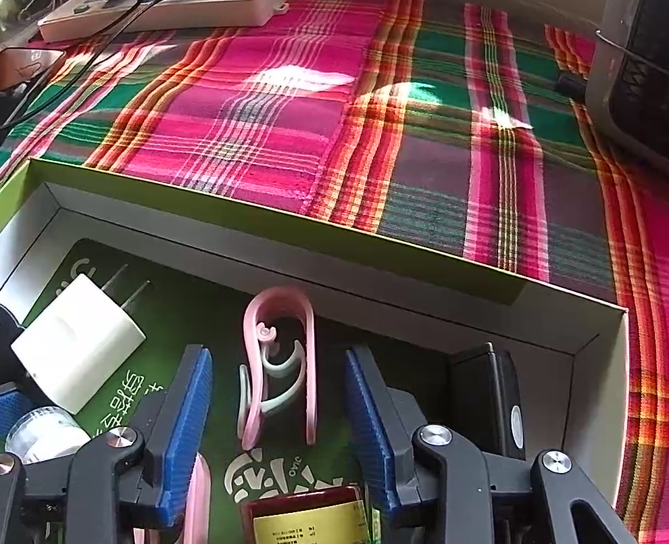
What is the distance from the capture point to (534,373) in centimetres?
13.0

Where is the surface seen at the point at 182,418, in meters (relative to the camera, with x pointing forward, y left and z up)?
(0.083, 0.032, -0.033)

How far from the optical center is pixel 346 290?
0.456 feet

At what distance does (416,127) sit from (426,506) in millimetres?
181

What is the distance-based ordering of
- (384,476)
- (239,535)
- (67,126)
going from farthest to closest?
(67,126) > (239,535) > (384,476)

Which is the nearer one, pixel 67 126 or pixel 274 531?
pixel 274 531

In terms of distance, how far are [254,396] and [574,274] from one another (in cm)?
13.7

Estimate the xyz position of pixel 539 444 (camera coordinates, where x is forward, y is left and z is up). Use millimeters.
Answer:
(118, -70, -57)

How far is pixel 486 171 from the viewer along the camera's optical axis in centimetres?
18.8

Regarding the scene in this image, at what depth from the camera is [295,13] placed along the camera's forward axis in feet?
0.949

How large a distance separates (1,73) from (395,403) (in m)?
0.371

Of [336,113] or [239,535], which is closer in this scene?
[239,535]

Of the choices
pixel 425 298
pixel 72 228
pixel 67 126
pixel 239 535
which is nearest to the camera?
pixel 239 535

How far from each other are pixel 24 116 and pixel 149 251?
0.176 meters

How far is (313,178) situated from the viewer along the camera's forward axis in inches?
7.19

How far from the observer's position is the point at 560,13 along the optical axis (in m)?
0.303

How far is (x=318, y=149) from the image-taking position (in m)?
0.193

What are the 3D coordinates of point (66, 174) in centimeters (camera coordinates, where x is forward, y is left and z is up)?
(14.4, 11.1, 4.1)

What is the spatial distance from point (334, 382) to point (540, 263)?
0.326 ft

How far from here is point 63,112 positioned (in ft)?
0.730

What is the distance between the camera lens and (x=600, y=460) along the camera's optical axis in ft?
0.299

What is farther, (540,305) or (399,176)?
(399,176)

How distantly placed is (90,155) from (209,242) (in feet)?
0.379
